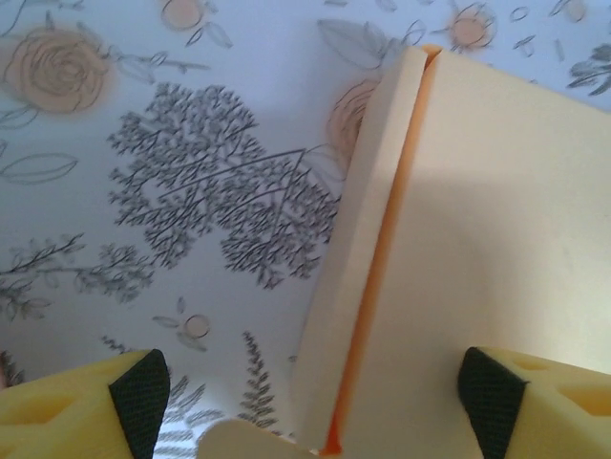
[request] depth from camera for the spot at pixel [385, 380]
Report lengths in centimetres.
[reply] 9cm
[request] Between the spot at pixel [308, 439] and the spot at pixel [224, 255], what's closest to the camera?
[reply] The spot at pixel [308, 439]
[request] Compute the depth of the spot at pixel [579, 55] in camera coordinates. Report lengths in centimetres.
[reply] 15cm
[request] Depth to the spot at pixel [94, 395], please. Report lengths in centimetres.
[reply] 7cm
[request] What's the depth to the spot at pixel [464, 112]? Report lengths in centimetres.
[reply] 9cm
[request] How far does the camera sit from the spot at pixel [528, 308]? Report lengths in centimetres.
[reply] 10cm
